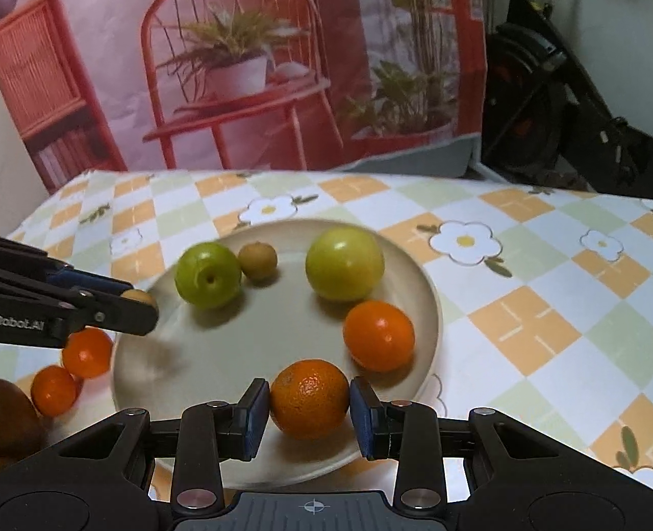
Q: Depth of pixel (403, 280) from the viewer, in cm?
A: 23.1 centimetres
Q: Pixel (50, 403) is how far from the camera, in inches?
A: 7.6 inches
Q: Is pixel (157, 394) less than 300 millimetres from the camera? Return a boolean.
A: true
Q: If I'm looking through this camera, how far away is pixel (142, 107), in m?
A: 0.736 metres
